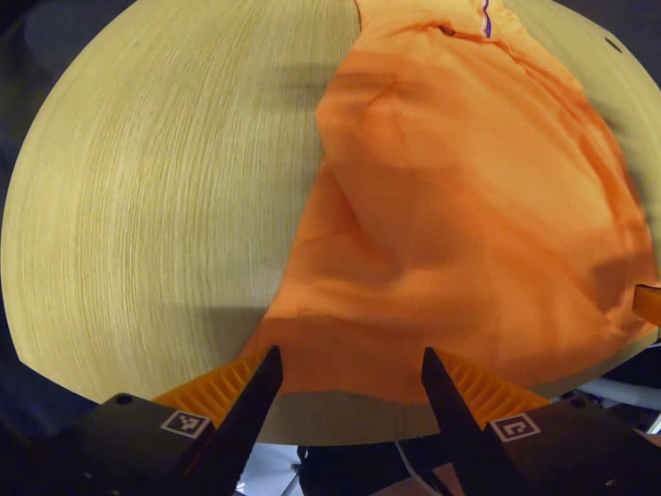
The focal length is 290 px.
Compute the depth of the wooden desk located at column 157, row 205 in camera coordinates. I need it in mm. About 166 mm.
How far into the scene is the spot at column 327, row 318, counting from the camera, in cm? About 15.6 cm.
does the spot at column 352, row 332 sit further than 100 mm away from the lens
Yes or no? Yes.
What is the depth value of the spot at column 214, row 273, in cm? About 16.3 cm.
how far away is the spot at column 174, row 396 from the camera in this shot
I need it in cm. About 8.9 cm.
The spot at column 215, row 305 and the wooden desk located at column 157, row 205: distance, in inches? About 3.4 in.
